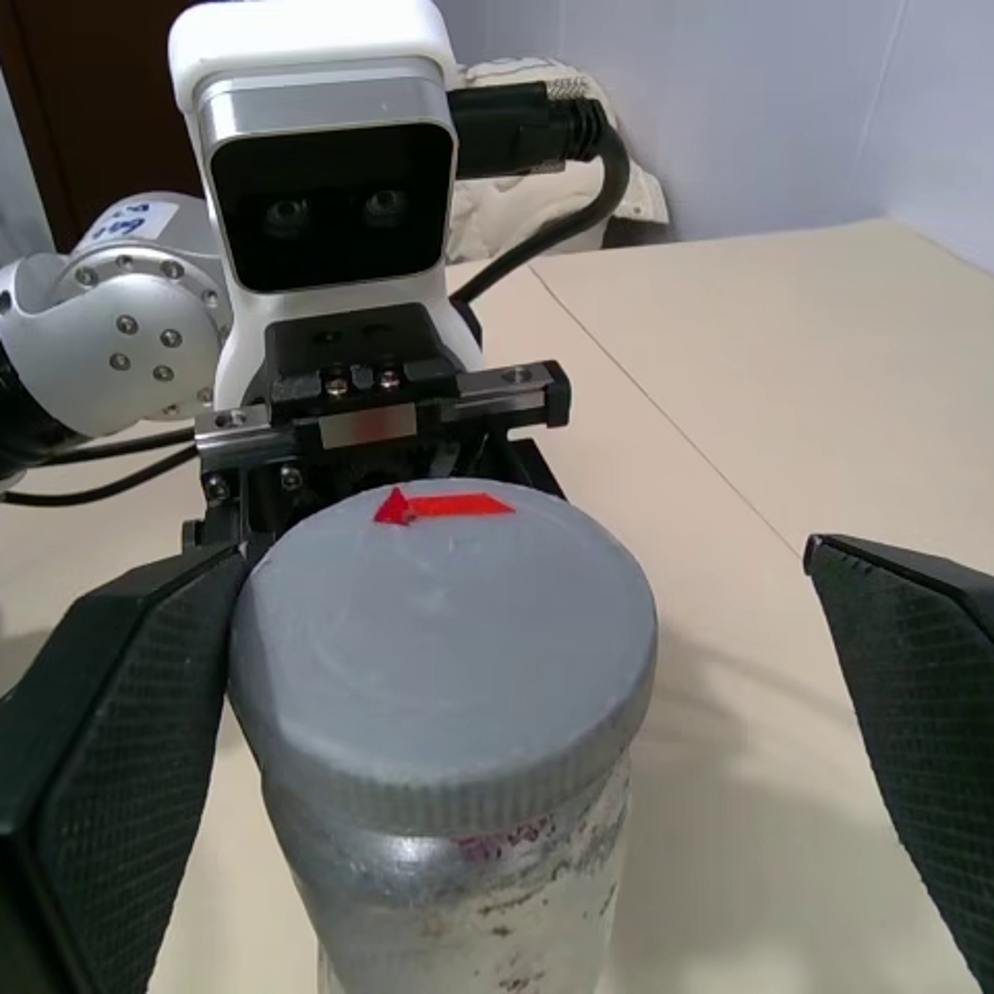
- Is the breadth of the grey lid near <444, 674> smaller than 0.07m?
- yep
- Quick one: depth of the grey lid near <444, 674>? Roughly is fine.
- 0.08m
